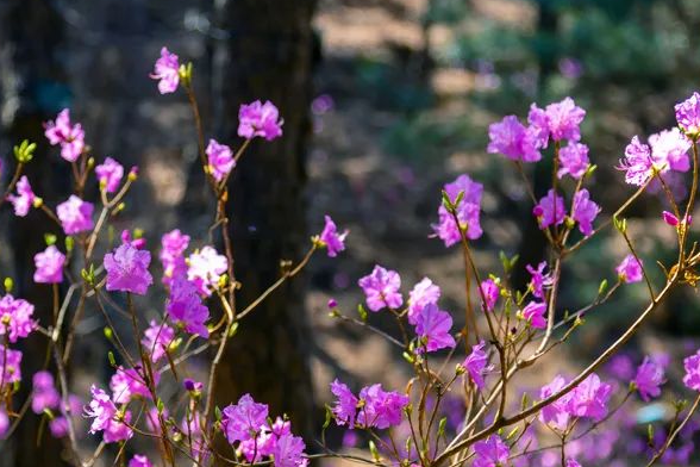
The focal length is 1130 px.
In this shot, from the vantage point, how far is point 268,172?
14.2 feet

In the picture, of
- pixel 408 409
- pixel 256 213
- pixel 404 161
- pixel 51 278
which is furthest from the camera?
pixel 404 161

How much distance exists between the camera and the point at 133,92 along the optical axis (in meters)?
16.5

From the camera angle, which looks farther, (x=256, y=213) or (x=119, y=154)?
(x=119, y=154)

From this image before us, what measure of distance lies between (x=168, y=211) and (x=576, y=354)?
540 cm

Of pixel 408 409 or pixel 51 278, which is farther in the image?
pixel 51 278

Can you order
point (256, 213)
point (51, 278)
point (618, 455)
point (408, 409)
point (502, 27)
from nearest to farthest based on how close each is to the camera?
1. point (408, 409)
2. point (51, 278)
3. point (256, 213)
4. point (618, 455)
5. point (502, 27)

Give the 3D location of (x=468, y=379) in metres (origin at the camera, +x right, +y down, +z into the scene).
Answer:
(0.24, 0.30, 2.30)

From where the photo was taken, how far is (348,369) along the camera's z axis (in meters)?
12.6

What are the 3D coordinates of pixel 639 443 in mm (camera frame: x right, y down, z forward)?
(1879, 1363, 7383)

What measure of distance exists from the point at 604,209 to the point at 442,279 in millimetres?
3124

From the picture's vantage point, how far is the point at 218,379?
13.9ft

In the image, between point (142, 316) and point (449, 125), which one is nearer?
point (142, 316)

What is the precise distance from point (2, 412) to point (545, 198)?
154 inches

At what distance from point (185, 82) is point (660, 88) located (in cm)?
869

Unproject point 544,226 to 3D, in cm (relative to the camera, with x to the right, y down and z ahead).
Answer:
(41, -1, 241)

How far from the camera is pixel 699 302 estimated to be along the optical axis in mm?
12631

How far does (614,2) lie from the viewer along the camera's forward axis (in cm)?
981

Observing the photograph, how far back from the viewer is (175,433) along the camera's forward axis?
96.1 inches

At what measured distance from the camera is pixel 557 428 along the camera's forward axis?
98.8 inches

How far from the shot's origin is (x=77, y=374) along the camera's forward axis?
36.8 feet

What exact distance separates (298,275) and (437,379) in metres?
2.13

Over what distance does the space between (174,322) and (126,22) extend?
14713 millimetres
